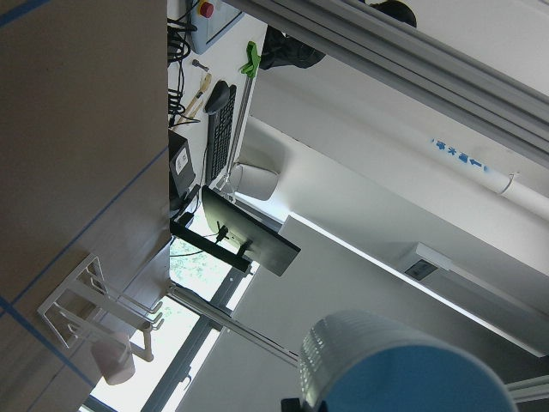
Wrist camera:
Say whether the spot at x=134, y=144 is located less than 29 cm from the camera that shot this. Write 1 for yes and 0 for no.
0
In three-dimensional space, how far apart are the spot at x=339, y=119 and the spot at x=134, y=144?
201.6 cm.
Can you estimate how far the spot at x=36, y=21 is from the spot at x=28, y=206?
23.7 cm.
